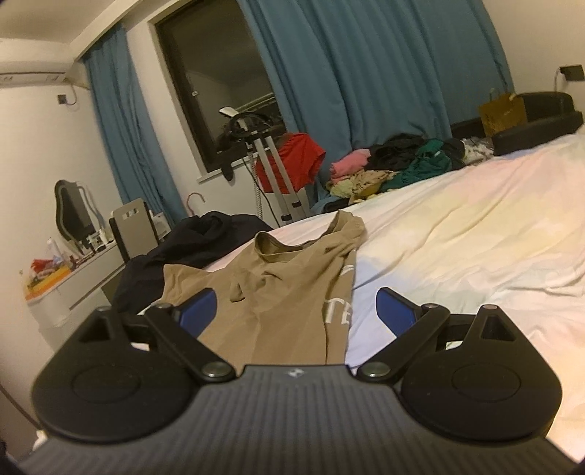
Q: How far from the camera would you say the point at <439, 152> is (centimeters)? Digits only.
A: 108.9
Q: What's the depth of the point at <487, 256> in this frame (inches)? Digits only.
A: 13.2
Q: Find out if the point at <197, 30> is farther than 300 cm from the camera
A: Nope
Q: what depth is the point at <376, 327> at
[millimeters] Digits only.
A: 314
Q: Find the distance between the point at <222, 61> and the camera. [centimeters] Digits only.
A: 170.7
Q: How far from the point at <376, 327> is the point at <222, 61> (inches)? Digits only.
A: 81.1
